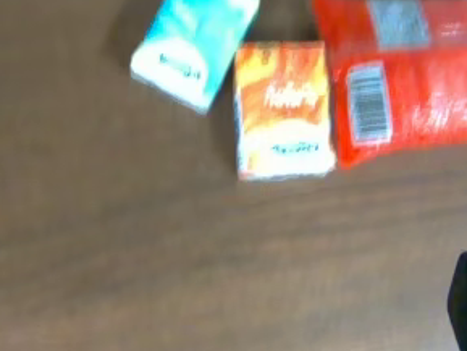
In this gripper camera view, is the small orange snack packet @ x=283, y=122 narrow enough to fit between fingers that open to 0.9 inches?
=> No.
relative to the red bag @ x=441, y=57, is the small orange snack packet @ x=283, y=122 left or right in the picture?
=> Left.
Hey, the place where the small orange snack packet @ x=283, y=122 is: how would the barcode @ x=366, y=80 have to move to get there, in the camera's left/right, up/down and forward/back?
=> 1.9 inches left, 0.9 inches down, 0.3 inches back.
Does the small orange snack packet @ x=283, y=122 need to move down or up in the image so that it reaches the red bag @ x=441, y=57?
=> Up.
